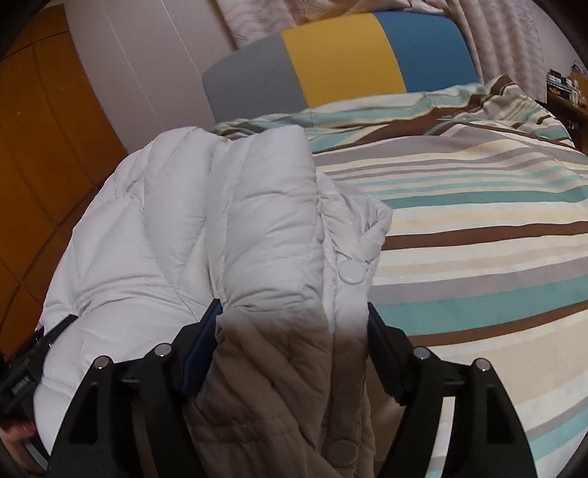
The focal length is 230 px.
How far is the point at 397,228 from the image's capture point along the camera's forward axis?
18.7 centimetres

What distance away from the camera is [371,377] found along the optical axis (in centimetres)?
10.5

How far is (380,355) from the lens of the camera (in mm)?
80

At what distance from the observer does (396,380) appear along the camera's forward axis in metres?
0.062

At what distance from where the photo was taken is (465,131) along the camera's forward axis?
23.1cm

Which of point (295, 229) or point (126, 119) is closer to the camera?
point (295, 229)

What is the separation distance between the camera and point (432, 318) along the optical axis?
121 mm

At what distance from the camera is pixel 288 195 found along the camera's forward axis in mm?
118

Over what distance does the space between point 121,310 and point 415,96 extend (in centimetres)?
95.3

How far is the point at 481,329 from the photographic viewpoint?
100 mm

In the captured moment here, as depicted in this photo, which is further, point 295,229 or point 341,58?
point 341,58

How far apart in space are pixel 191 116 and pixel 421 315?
1.432 meters

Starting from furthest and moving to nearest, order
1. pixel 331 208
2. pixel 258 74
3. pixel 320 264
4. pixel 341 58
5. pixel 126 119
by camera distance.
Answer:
pixel 126 119 → pixel 258 74 → pixel 341 58 → pixel 331 208 → pixel 320 264

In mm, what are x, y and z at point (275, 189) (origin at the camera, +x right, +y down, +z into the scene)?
(-9, -26, 119)

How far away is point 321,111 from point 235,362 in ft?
2.662

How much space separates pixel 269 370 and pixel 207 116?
1.376 meters

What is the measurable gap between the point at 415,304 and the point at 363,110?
752 mm

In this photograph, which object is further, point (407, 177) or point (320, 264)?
point (407, 177)

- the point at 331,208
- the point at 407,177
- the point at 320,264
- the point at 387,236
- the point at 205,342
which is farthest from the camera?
the point at 407,177

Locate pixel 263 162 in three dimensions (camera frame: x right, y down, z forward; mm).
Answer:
(-18, -45, 130)

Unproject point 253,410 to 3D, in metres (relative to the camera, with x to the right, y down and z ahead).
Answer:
(-0.015, 0.063, 0.067)

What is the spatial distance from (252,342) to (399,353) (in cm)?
5.7

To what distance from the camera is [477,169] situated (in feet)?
0.658
